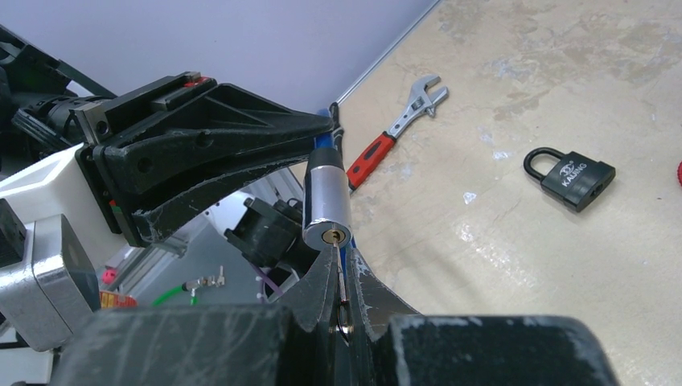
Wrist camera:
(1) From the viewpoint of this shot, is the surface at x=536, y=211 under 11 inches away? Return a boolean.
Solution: False
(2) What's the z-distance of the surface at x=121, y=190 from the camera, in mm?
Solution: 165 millimeters.
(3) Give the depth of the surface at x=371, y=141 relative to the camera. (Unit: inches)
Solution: 23.7 inches.
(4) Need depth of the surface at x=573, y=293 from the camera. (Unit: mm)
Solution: 356 millimeters.
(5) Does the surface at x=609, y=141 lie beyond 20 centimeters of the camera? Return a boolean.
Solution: True
